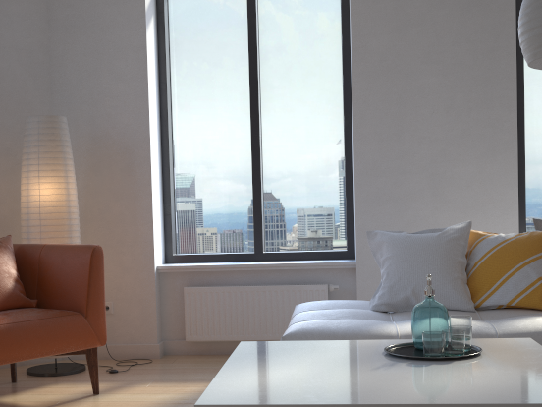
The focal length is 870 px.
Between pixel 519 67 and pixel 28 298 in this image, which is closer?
pixel 28 298

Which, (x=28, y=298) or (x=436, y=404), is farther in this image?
(x=28, y=298)

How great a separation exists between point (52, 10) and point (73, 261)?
196 cm

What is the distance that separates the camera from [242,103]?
605 cm

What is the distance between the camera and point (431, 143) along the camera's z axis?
5492 mm

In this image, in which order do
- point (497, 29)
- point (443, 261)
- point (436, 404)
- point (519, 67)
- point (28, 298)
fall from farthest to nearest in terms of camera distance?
1. point (519, 67)
2. point (497, 29)
3. point (28, 298)
4. point (443, 261)
5. point (436, 404)

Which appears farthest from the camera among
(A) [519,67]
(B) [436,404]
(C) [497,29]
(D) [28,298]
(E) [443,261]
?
(A) [519,67]

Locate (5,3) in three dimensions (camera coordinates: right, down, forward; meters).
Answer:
(-1.67, -1.26, 5.50)

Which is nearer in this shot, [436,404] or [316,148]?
[436,404]

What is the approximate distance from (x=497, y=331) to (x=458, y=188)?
6.24ft

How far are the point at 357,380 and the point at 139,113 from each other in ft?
11.4

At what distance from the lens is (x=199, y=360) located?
5524 mm

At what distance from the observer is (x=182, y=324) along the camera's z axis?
5761 millimetres

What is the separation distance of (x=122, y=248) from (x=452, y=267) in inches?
90.2

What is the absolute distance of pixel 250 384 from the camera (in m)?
2.51

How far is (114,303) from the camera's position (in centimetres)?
565

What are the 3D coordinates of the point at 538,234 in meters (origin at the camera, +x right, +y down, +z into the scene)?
(1.32, 0.16, 4.36)

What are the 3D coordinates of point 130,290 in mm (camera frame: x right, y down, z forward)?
(-921, 568, 5639)

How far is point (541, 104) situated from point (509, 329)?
261cm

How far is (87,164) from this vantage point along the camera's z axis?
5663mm

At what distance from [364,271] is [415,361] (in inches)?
106

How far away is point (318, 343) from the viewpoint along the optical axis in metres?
3.25

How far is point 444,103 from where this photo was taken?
5.48 metres
